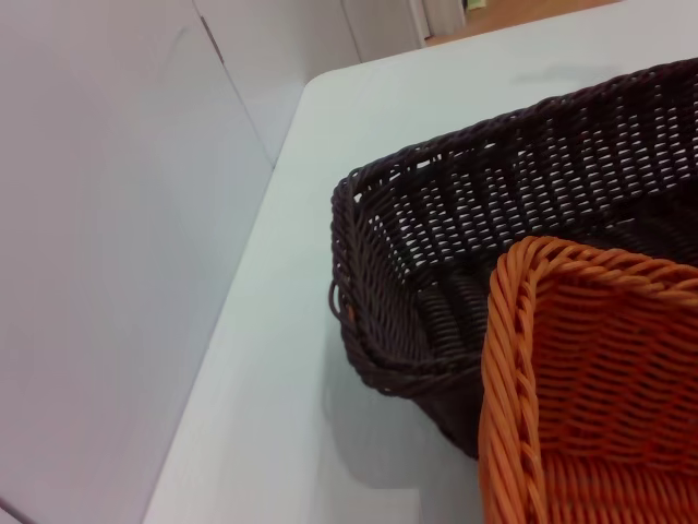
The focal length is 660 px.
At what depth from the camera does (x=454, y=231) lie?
504 millimetres

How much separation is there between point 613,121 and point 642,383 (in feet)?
0.705

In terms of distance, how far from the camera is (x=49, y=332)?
0.396 meters

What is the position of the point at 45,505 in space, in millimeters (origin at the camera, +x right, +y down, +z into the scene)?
(-166, 136, 377)

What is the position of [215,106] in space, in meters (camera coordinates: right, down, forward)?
(-0.119, -0.149, 0.627)

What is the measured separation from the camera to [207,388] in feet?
1.765

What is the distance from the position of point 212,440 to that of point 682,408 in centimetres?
31.7

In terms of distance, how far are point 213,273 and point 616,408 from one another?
35.5cm

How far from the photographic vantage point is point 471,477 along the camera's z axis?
0.410 meters

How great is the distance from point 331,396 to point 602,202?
0.810 feet

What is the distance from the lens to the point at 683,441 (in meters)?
0.352

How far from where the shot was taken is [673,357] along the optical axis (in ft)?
1.070

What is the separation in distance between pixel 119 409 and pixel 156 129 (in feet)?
0.723

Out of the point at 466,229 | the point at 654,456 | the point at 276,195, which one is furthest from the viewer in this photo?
the point at 276,195

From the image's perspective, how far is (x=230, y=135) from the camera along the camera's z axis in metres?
0.650

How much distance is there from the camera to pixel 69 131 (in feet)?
1.424

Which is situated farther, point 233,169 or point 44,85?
point 233,169

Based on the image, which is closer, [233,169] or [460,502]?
[460,502]

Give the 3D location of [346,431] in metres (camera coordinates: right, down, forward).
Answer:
(0.003, 0.117, 0.466)

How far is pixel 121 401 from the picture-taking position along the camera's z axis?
0.452 m

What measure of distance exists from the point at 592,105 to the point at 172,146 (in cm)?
32.5

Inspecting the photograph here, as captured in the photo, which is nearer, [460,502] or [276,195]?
[460,502]

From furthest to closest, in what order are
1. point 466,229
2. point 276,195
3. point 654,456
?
point 276,195, point 466,229, point 654,456
